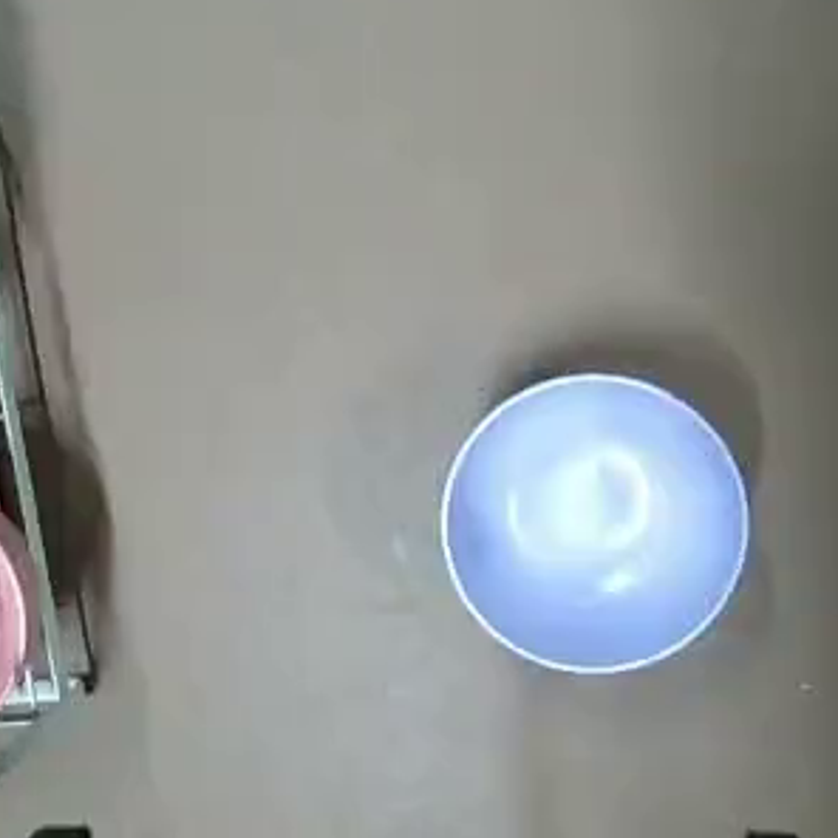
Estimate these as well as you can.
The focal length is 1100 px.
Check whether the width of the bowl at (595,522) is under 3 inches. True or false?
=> false
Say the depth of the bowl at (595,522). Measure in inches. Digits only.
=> 21.1
